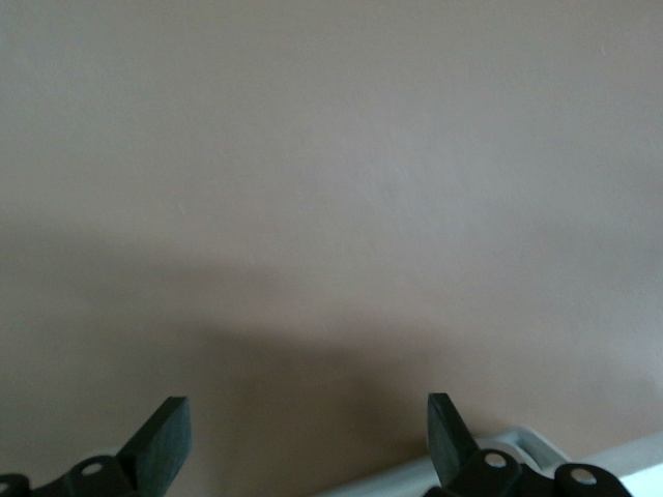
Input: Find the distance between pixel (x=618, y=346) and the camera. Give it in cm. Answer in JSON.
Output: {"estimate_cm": 35.3}
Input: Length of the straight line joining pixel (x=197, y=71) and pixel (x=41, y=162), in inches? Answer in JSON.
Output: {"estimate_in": 4.9}
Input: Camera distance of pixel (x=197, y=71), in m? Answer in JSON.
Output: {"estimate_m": 0.285}
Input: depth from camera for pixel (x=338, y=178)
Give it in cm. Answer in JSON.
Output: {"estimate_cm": 30.6}
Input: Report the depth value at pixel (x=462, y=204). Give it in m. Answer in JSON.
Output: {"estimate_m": 0.321}
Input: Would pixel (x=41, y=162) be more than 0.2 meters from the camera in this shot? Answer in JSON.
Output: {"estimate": true}
